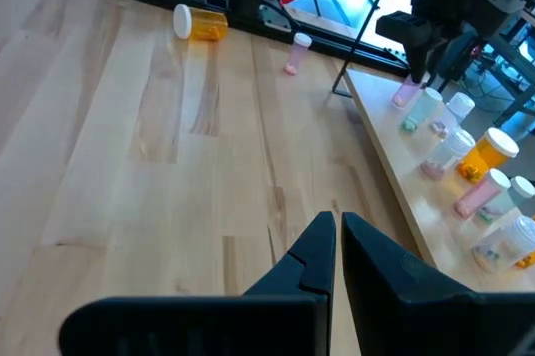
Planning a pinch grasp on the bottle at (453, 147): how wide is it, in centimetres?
3.1 cm
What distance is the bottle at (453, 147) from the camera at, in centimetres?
38.5 cm
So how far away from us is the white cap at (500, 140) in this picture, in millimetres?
397 mm
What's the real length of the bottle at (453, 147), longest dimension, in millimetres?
68 mm
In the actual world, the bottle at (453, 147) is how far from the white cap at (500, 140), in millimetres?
66 mm
